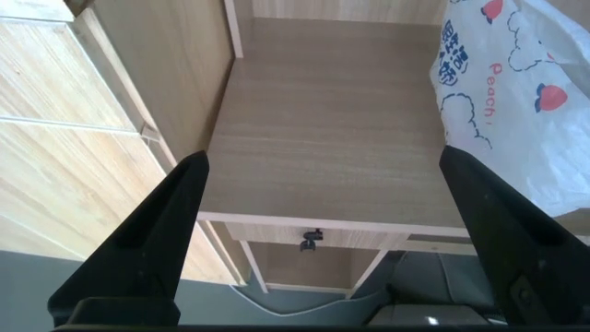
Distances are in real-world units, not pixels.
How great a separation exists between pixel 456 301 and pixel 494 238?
1115mm

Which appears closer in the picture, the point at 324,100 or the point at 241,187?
the point at 241,187

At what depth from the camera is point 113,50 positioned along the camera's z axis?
0.893 feet

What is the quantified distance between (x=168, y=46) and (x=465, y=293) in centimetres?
113.7

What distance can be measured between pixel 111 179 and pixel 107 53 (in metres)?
0.23

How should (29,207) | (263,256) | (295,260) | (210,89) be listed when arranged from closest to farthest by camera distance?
1. (210,89)
2. (29,207)
3. (263,256)
4. (295,260)

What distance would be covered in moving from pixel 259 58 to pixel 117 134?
329mm

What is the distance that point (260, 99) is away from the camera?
1.740 feet

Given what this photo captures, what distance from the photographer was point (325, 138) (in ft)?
1.59

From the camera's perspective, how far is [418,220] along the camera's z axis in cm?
40.6

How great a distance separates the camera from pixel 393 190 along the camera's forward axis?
0.43m

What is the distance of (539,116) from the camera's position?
0.32 m

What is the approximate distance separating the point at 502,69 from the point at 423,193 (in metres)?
0.18

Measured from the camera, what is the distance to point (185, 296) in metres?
1.01

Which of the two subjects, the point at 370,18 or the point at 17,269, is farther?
the point at 17,269

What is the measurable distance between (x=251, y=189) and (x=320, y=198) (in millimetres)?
99

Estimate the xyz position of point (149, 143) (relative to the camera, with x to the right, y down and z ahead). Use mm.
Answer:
(-175, -33, 367)

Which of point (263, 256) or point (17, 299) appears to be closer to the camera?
point (263, 256)

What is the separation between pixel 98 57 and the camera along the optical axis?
0.27m

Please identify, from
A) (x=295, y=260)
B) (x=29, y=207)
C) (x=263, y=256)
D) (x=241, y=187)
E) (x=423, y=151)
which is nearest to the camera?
(x=241, y=187)

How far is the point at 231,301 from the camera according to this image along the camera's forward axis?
3.292ft

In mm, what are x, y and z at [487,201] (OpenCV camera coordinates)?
(62, 10, 97)

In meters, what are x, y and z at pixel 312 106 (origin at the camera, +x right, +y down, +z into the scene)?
(0.032, -0.110, 0.523)
